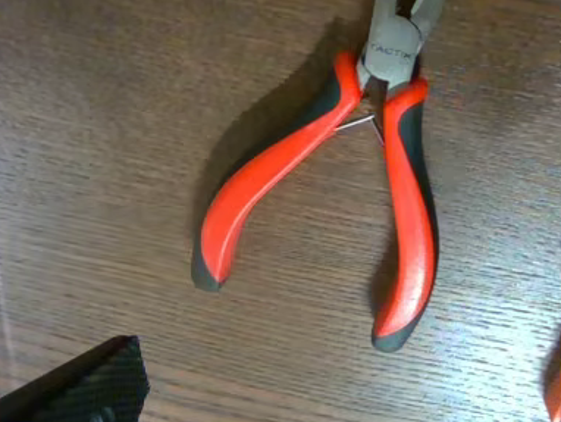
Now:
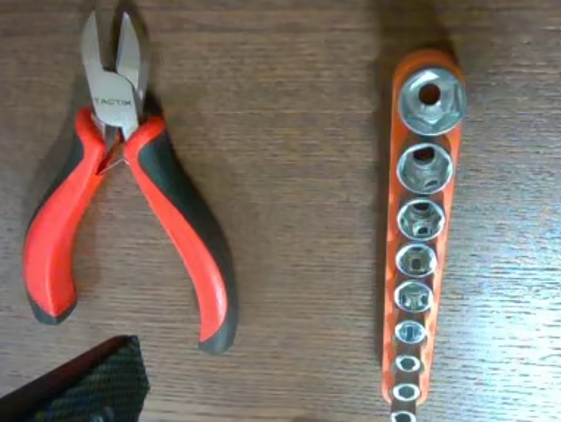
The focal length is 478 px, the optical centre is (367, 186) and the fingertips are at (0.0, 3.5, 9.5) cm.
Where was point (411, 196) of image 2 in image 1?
out of view
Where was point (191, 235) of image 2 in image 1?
[417, 215]
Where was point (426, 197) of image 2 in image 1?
out of view
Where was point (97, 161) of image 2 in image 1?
[345, 114]
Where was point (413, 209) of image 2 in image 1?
out of view
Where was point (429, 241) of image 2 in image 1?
out of view
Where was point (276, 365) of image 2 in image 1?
[429, 374]
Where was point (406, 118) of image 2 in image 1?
out of view
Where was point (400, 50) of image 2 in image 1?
out of view
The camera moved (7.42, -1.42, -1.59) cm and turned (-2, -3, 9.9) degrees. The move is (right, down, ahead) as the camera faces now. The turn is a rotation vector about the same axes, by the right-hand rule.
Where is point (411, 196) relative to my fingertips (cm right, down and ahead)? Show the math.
Match in image 1: out of view, so can't triangulate
Depth ~ 12.1 cm
Right of the camera = (x - centre x) * depth / focal length = (411 - 367) * 12.1 / 478 = 1.1 cm
Down from the camera = (y - centre y) * depth / focal length = (196 - 186) * 12.1 / 478 = 0.3 cm
Offset = (right, down, depth) - fingertips = (1.1, 0.3, 12.1) - (0.0, 3.5, 9.5) = (1.1, -3.2, 2.6) cm
Between the fingers? no
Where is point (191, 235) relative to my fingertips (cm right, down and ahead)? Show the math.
Match in image 1: (417, 215)
Lens distortion: small
Without the rotation = (417, 215) rotated by (2, 3, -9.9) degrees = (445, 187)
Parallax in x = 445 - 191 = 254 px
Pixels from centre = 445 - 367 = 78 px
Depth = (focal length * move right - pixels from centre * move ahead) / parallax = (478 * 7.42 - 78 * (-1.59)) / 254 = (3546.76 - (-124.02)) / 254 = 3670.78 / 254 = 14.5 cm
Right of the camera = (x - centre x) * depth / focal length = (191 - 367) * 14.5 / 478 = -5.3 cm
Down from the camera = (y - centre y) * depth / focal length = (235 - 186) * 14.5 / 478 = 1.5 cm
Offset = (right, down, depth) - fingertips = (-5.3, 1.5, 14.5) - (0.0, 3.5, 9.5) = (-5.3, -2.0, 5.0) cm
Between the fingers? no
